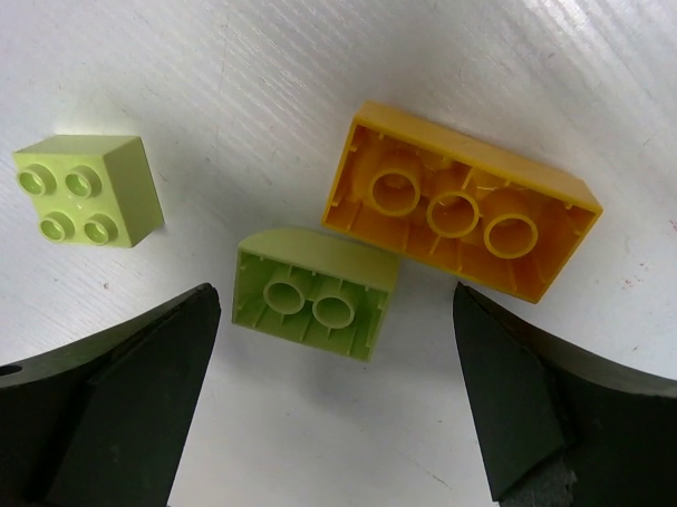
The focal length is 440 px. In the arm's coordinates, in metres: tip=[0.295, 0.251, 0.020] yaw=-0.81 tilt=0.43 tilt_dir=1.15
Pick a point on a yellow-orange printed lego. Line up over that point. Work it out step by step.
Yellow-orange printed lego: at (422, 189)
Where the gripper would land: (335, 294)
Gap right in the image ≈ 0.026 m
Gap up in the image ≈ 0.044 m
Image right, in the arm's axes = (cos(yaw), sin(yaw)) = (cos(-0.81), sin(-0.81)) = (0.689, -0.724)
Image up, in the arm's axes = (-sin(yaw), cos(yaw)) = (0.724, 0.689)
Move = gap right × image right + gap up × image up = 0.026 × (0.689, -0.724) + 0.044 × (0.724, 0.689) = (0.050, 0.011) m
Target = tip + move = (0.295, 0.251) + (0.050, 0.011) = (0.345, 0.262) m
Distance to move = √(0.050² + 0.011²) = 0.051 m
Lined up before moving (within 0.02 m)? 0.051 ≥ 0.02, so no
